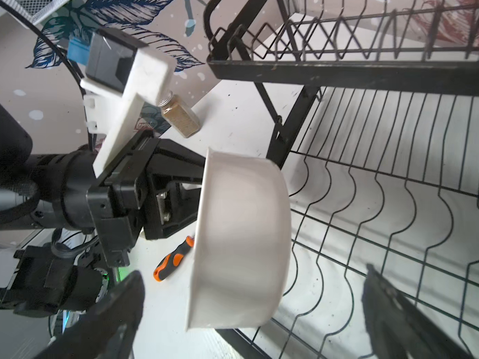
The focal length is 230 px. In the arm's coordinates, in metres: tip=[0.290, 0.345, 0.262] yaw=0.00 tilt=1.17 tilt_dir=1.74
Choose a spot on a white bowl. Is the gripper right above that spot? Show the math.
White bowl: at (242, 224)
Spot straight below the gripper: (276, 295)
Error right in the image ≈ -0.008 m
Error up in the image ≈ 0.027 m
Image right, in the arm's axes = (cos(yaw), sin(yaw)) = (cos(0.00), sin(0.00)) = (1.000, 0.000)
Image up, in the arm's axes = (-sin(yaw), cos(yaw)) = (0.000, 1.000)
Move = error right × image right + error up × image up = -0.008 × (1.000, 0.000) + 0.027 × (0.000, 1.000) = (-0.008, 0.027) m
Target = tip + move = (0.290, 0.345) + (-0.008, 0.027) = (0.282, 0.372) m
Distance to move = √((-0.008)² + 0.027²) = 0.028 m
Lined up (within 0.02 m)? 0.028 ≥ 0.02, so no
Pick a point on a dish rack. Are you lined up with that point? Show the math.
Dish rack: at (408, 150)
Spot straight below the gripper: (276, 295)
Error right in the image ≈ 0.148 m
Error up in the image ≈ 0.180 m
Image right, in the arm's axes = (cos(yaw), sin(yaw)) = (cos(0.00), sin(0.00)) = (1.000, 0.000)
Image up, in the arm's axes = (-sin(yaw), cos(yaw)) = (0.000, 1.000)
Move = error right × image right + error up × image up = 0.148 × (1.000, 0.000) + 0.180 × (0.000, 1.000) = (0.148, 0.180) m
Target = tip + move = (0.290, 0.345) + (0.148, 0.180) = (0.438, 0.525) m
Distance to move = √(0.148² + 0.180²) = 0.233 m
Lined up (within 0.02 m)? 0.233 ≥ 0.02, so no
